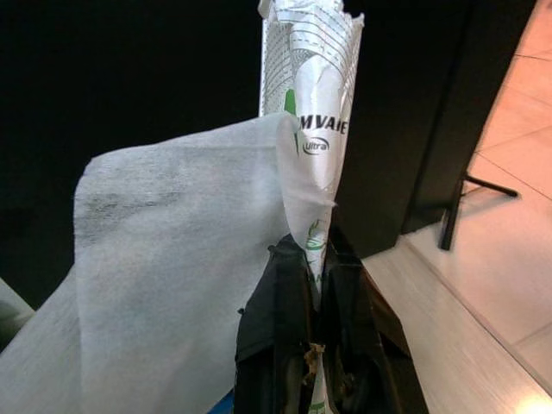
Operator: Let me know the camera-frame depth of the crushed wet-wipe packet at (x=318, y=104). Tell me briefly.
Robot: Its depth is about 0.081 m.
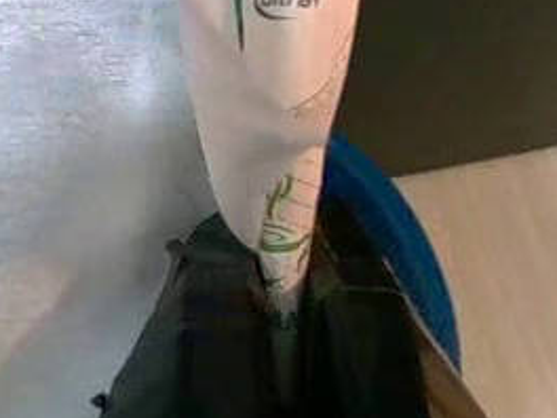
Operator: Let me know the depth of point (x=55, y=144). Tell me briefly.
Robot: Its depth is about 0.097 m.
